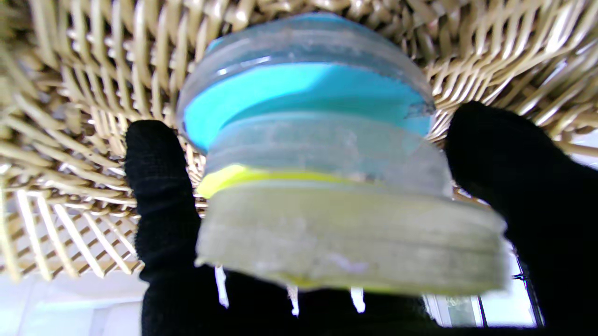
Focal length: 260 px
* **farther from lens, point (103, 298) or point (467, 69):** Point (103, 298)
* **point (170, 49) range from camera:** 8.1 cm
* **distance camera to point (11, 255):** 10.6 cm
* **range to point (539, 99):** 10.0 cm
